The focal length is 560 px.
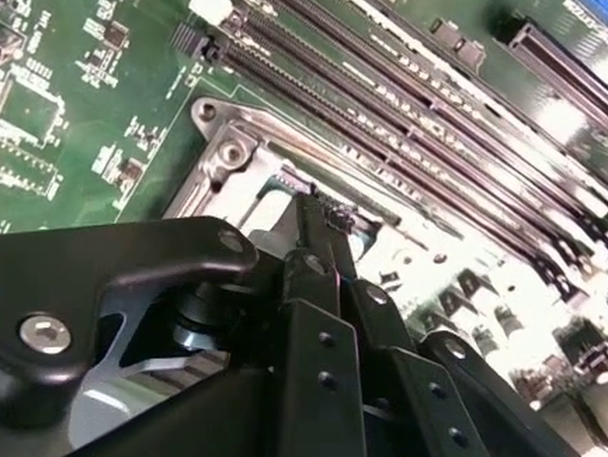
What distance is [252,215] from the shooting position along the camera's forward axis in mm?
178

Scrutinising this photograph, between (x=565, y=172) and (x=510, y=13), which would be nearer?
(x=510, y=13)

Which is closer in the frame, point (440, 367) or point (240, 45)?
point (440, 367)

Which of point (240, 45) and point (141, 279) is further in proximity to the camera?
point (240, 45)

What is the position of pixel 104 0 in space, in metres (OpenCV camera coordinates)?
(-0.055, -0.062, 0.152)

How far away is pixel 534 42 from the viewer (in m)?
0.15

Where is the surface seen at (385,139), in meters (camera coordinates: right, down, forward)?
(0.025, -0.027, 0.173)

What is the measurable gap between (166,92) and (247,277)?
8.0 cm

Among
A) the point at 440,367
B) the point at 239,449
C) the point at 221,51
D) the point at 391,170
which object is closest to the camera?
the point at 239,449

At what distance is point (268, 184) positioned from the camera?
176 millimetres

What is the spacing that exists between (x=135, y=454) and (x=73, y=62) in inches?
5.13

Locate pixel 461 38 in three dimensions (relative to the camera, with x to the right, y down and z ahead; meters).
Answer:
(0.044, -0.054, 0.163)

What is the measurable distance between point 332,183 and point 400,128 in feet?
0.09

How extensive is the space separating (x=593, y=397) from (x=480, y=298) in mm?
76

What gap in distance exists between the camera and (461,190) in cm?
18.3

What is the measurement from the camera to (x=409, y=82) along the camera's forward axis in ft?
0.54

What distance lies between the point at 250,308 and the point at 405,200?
9.0cm

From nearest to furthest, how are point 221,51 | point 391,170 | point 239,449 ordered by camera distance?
point 239,449, point 221,51, point 391,170

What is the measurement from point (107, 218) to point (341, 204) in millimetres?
78

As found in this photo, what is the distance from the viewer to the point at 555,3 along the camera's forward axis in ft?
0.53

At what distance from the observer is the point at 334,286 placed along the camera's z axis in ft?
0.39

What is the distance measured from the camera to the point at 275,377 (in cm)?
8.3

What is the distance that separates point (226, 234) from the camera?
11.3 cm
